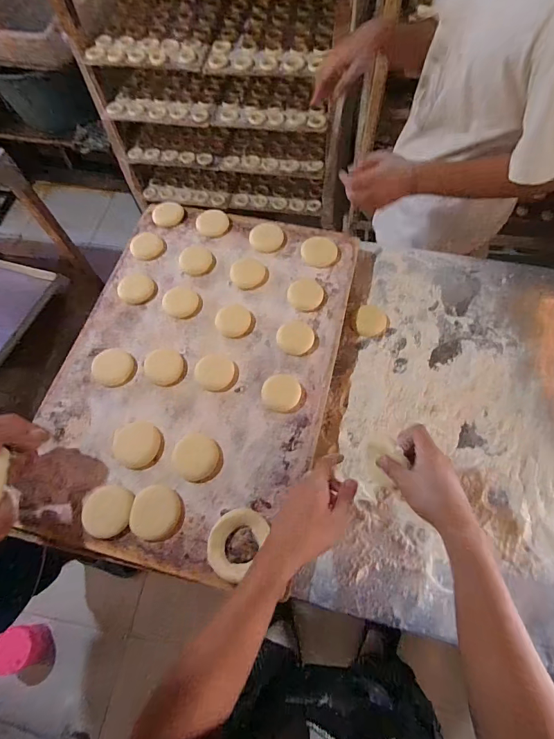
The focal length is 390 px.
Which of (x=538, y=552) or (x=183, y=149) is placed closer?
(x=538, y=552)

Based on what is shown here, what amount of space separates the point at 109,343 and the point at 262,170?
1.28 meters

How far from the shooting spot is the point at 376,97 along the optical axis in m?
1.22

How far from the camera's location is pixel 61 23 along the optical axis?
4.259ft

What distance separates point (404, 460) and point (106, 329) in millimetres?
523

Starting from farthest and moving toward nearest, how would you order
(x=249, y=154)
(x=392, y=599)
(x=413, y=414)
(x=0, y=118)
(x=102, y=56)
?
1. (x=0, y=118)
2. (x=249, y=154)
3. (x=102, y=56)
4. (x=413, y=414)
5. (x=392, y=599)

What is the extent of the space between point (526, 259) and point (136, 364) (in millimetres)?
1863

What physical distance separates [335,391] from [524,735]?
432 mm

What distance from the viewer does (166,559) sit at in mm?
504

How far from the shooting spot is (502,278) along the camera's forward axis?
0.73m

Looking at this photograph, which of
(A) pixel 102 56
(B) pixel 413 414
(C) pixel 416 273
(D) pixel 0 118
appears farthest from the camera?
(D) pixel 0 118

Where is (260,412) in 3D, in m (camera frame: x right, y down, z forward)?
(-0.026, 0.065, 0.587)

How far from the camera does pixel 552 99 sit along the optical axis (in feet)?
1.82

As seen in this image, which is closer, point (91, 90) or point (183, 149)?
point (91, 90)

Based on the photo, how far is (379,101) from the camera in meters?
1.23

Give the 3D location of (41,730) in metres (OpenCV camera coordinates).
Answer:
(-0.777, 1.192, 1.285)

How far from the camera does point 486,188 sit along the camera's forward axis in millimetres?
706

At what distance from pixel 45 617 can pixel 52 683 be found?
22.6 centimetres

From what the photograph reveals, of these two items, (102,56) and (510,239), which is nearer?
(102,56)

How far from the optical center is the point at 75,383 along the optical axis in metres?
0.62

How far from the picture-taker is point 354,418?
2.034 feet

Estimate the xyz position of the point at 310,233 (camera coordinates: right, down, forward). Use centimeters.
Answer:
(6.4, -25.8, 73.3)

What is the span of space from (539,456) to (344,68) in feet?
2.69
